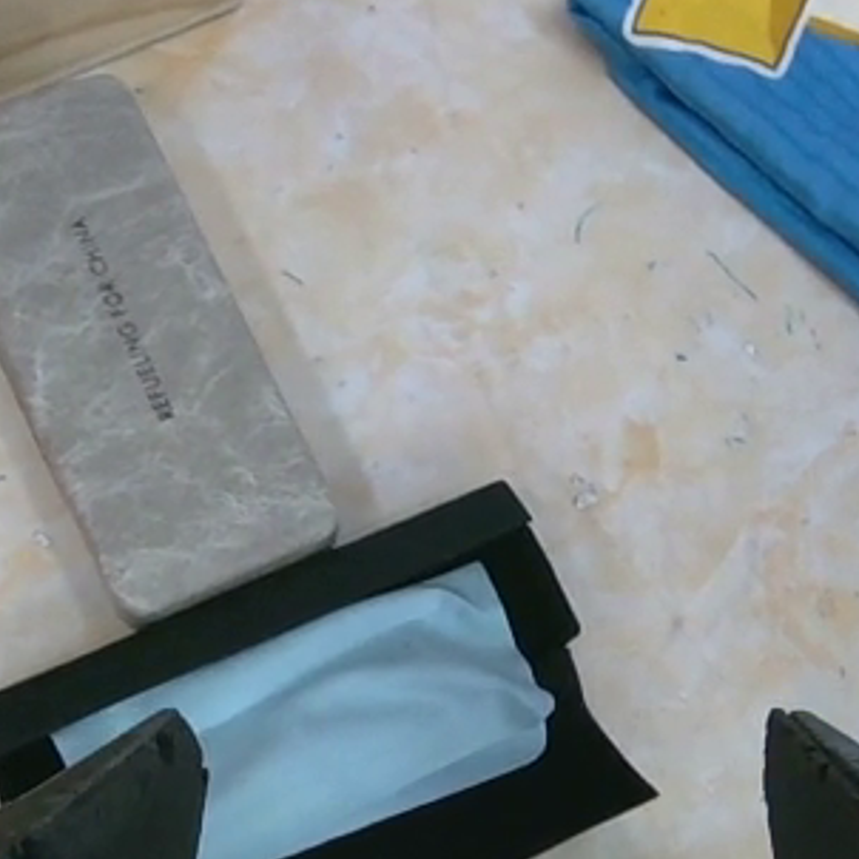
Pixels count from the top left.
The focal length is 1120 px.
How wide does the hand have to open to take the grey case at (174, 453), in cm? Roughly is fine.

My estimate is 7 centimetres.

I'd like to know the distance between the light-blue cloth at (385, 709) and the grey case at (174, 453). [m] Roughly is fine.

~0.09 metres

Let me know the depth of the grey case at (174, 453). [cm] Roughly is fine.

That's 31 centimetres.

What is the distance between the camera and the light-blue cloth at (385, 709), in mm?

Its depth is about 319 millimetres.

